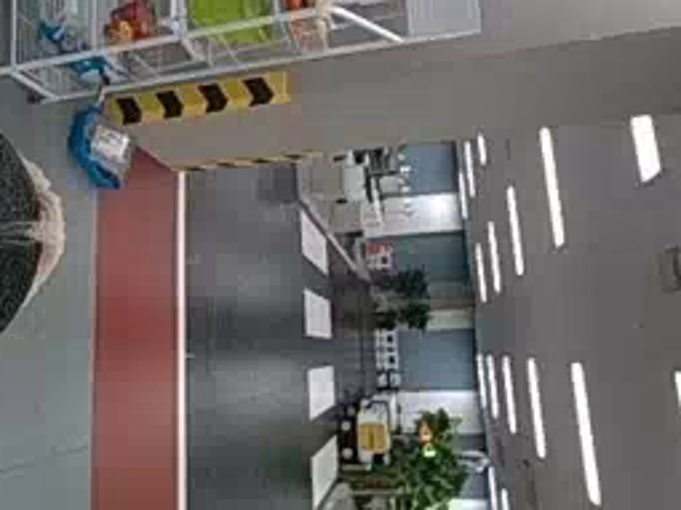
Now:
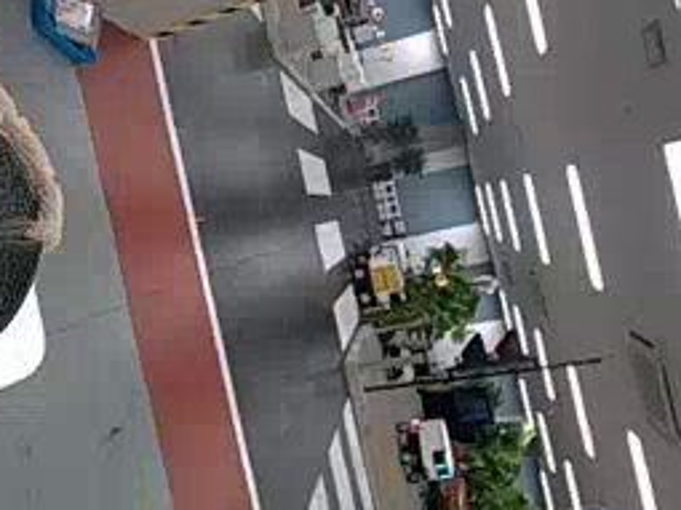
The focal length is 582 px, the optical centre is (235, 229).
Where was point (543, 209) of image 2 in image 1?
[544, 400]
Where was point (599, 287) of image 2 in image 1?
[596, 499]
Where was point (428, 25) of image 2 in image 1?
[452, 188]
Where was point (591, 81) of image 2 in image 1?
[605, 285]
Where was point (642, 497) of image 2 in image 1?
out of view
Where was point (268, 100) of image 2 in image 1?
[283, 238]
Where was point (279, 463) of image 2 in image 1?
out of view
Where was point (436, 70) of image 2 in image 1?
[454, 231]
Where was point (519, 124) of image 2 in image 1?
[528, 305]
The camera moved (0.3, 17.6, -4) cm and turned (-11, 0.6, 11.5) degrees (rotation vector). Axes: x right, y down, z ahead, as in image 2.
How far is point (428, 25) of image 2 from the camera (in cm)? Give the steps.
In image 1: (452, 188)
Lens distortion: small
With the camera's turn undone = (452, 188) rotated by (11, -0.6, -11.5) degrees = (429, 30)
Parallax in y = 30 - 25 = 5 px, too small to triangulate
Estimated depth: about 1272.6 cm
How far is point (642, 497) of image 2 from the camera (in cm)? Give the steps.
In image 1: out of view, so can't triangulate
Estimated depth: about 570.4 cm
